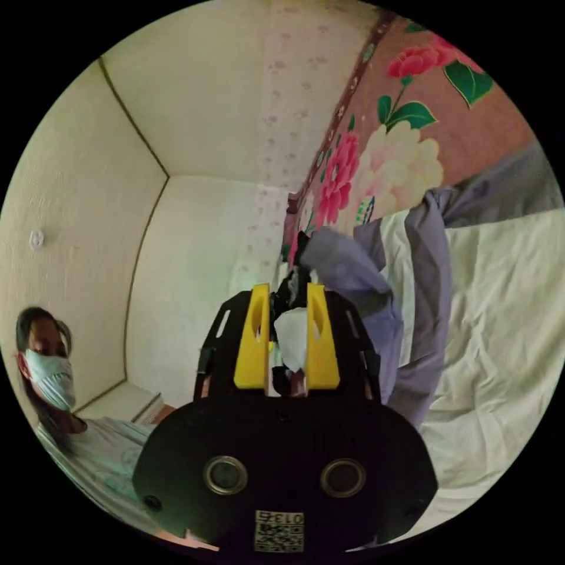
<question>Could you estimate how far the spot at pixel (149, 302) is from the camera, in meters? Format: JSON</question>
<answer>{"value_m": 1.761}</answer>
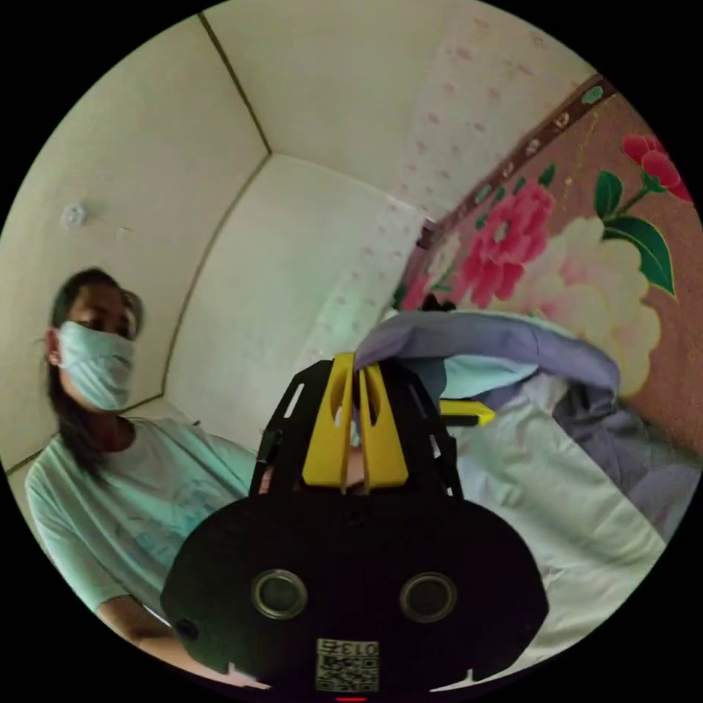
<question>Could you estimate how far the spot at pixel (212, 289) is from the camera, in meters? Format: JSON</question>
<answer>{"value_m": 1.893}</answer>
